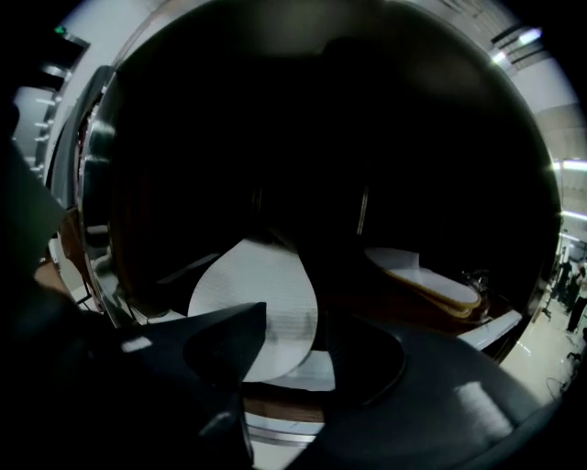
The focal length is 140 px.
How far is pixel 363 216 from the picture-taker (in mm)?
423
